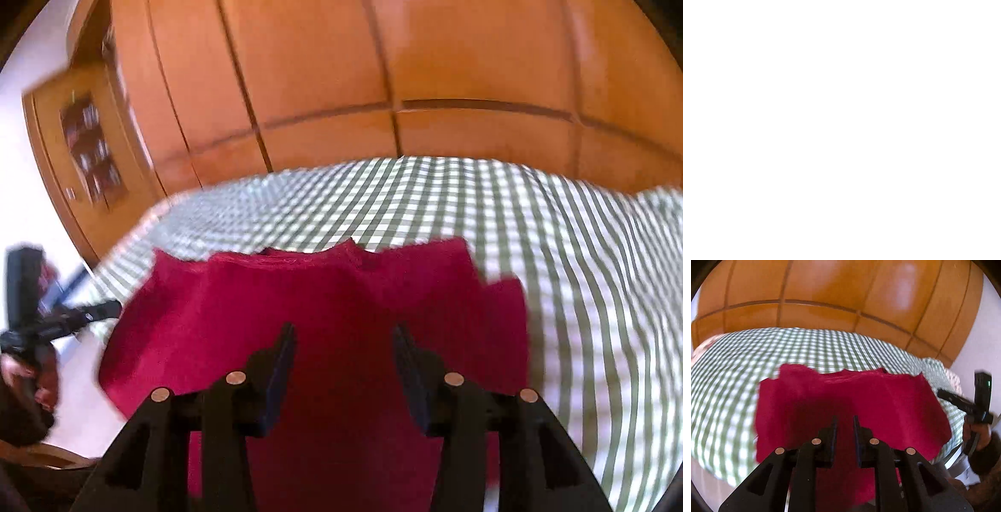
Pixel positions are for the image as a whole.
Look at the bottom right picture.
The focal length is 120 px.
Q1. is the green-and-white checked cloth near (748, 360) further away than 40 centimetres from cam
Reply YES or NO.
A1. NO

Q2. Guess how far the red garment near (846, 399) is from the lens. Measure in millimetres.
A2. 255 millimetres

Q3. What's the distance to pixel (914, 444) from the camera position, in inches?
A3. 8.7 inches

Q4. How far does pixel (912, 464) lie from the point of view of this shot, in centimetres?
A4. 5.3 centimetres

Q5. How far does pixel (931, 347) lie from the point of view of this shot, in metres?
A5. 0.731 metres

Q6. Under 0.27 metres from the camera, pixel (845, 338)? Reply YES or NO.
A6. NO

